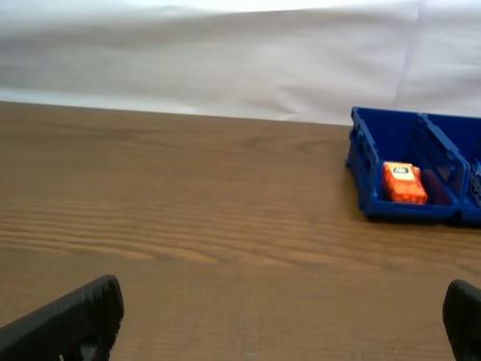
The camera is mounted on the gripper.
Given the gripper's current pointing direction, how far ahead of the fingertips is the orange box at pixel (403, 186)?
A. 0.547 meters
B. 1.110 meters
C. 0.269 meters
C. 0.269 meters
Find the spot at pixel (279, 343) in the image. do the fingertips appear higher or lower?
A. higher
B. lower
A. higher
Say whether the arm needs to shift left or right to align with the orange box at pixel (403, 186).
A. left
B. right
B. right
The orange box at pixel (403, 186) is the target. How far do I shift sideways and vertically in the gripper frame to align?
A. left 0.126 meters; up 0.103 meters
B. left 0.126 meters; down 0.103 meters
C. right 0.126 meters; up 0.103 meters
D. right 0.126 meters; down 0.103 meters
D. right 0.126 meters; down 0.103 meters
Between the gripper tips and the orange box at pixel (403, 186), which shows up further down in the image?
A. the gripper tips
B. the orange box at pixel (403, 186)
A. the gripper tips
